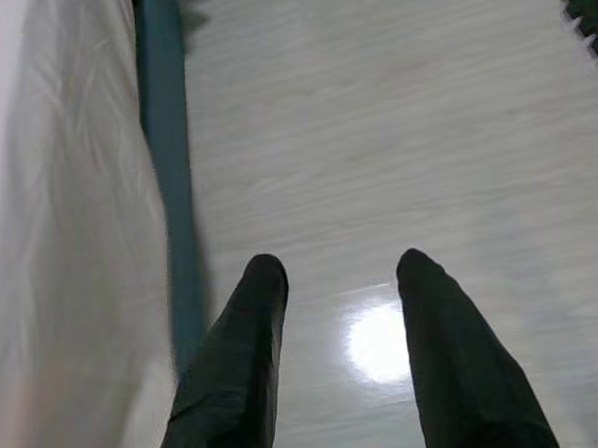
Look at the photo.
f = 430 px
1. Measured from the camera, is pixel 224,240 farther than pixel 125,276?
Yes.
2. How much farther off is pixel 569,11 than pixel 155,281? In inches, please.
About 11.6 inches.
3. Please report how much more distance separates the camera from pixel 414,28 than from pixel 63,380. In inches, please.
About 21.1 inches.
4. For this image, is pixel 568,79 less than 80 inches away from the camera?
Yes.
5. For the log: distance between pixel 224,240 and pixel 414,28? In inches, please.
About 23.4 inches.
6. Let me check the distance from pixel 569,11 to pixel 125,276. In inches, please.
About 36.7 inches.
